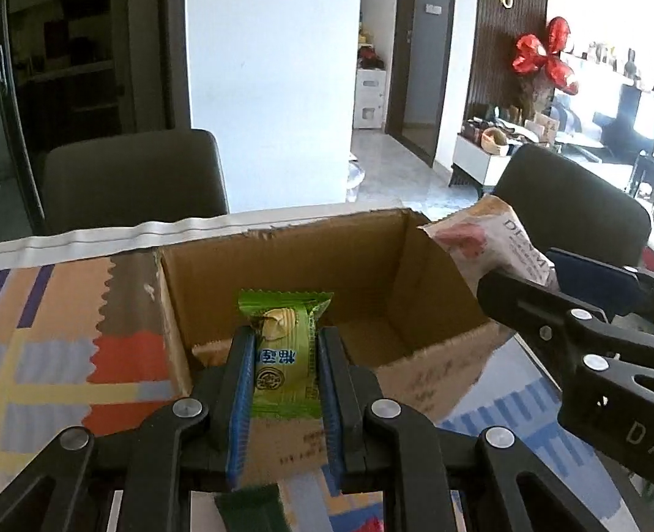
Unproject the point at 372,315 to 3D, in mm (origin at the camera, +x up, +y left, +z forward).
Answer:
(-56, -51, 420)

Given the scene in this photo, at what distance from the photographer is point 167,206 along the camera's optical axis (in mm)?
663

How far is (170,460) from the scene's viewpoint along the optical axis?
0.060m

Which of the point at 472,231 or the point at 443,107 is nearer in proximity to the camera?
the point at 472,231

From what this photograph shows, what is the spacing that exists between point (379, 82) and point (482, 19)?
1.453 meters

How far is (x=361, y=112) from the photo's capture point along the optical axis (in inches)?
134.29

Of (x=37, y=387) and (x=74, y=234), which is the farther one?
(x=74, y=234)

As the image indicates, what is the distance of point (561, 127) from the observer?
2503 millimetres

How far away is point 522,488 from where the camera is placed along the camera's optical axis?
59 millimetres

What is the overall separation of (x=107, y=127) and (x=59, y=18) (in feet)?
3.843

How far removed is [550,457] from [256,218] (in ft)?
1.784

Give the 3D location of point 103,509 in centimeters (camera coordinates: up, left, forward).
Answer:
(-5.2, 4.4, 5.6)

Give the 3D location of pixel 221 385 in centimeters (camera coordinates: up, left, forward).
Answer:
(-3.0, 2.5, 8.6)

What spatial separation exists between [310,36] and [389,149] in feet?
6.856

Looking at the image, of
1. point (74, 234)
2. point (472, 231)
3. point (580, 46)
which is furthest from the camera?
point (580, 46)

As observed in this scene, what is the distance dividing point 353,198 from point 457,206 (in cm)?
78.6

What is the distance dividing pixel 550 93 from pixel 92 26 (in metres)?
3.671

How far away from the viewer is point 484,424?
0.333 meters

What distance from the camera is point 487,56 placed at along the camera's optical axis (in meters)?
2.063

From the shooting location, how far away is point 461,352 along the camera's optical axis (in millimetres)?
236

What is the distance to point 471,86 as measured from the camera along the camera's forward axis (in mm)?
2185

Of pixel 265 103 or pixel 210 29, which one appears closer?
pixel 210 29

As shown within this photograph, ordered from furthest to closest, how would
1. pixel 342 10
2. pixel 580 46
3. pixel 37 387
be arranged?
1. pixel 580 46
2. pixel 342 10
3. pixel 37 387
